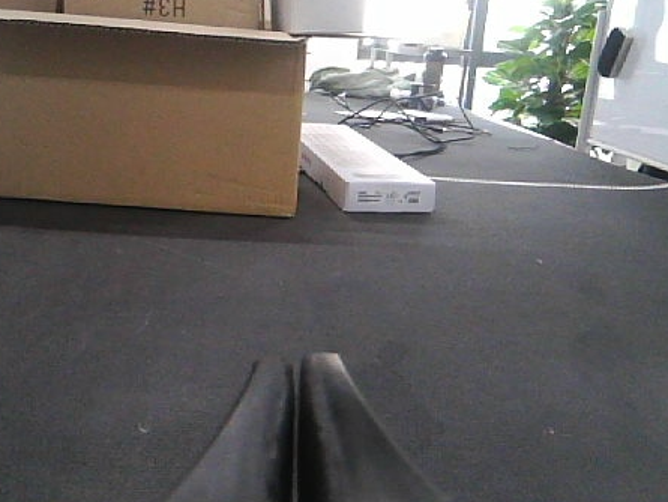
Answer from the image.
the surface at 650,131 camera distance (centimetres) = 161.0
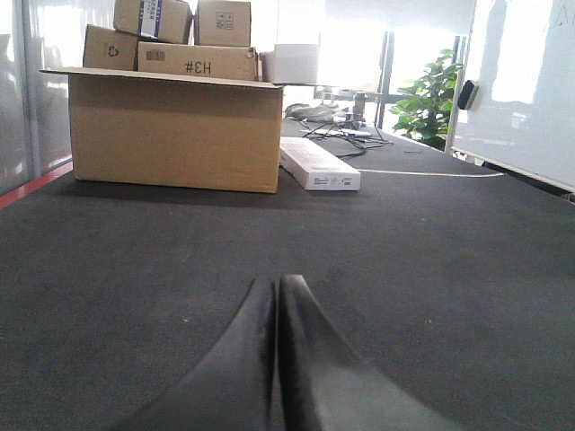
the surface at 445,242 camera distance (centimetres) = 77.5
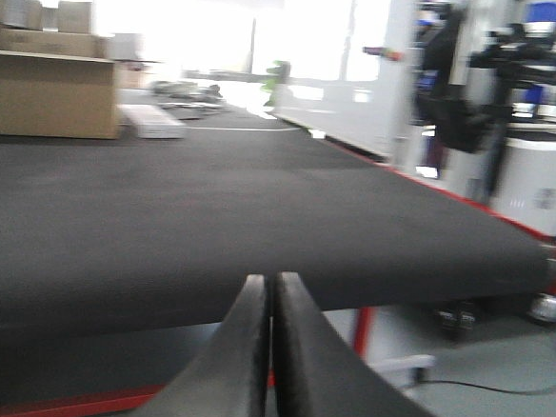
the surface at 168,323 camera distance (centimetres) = 61.5
